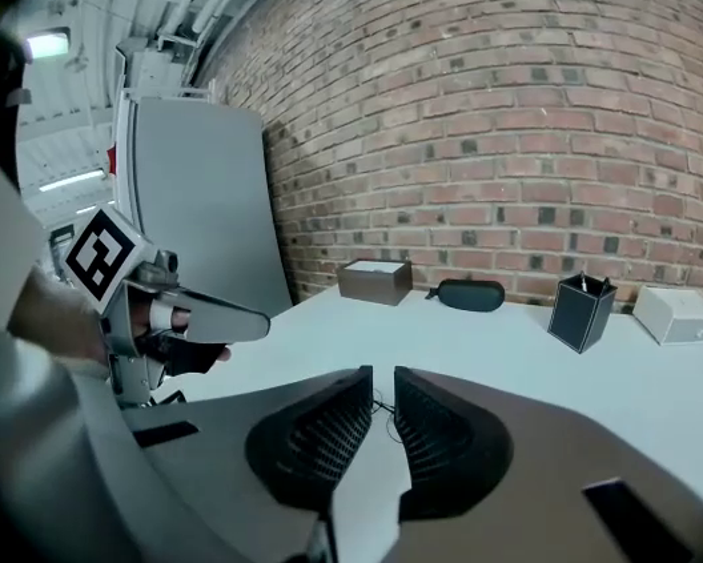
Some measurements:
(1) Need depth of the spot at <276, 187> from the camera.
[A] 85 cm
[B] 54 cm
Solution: A
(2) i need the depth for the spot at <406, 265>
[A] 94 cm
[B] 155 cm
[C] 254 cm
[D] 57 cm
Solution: D
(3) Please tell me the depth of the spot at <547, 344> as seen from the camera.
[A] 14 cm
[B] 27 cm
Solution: B
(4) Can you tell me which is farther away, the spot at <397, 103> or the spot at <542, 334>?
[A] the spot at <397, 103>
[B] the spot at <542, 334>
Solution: A
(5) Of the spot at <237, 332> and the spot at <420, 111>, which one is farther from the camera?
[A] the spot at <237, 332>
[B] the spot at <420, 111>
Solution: B
